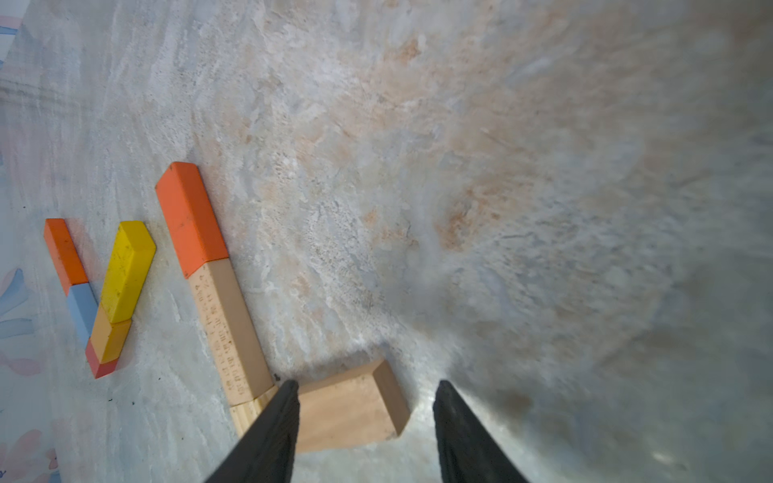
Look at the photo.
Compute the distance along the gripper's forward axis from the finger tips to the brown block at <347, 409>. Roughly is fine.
1 centimeter
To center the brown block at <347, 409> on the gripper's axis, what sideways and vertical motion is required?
left: 10 millimeters, then down: 23 millimeters
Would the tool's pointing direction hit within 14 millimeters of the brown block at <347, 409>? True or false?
false
